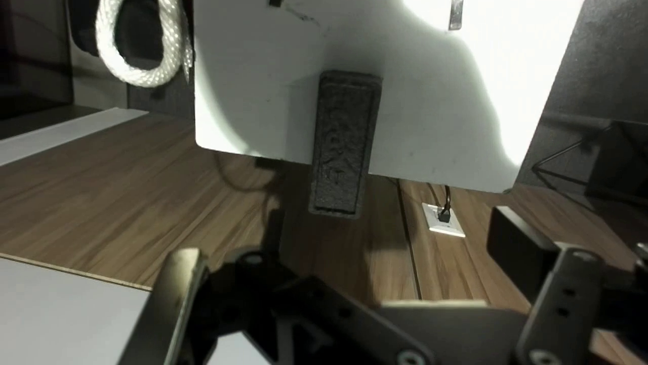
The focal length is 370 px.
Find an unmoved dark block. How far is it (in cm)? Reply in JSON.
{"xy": [345, 144], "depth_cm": 32.4}
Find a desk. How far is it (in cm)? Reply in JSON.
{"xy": [430, 126], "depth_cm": 32.4}
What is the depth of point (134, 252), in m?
0.614
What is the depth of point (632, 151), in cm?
128.6
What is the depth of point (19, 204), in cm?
68.4
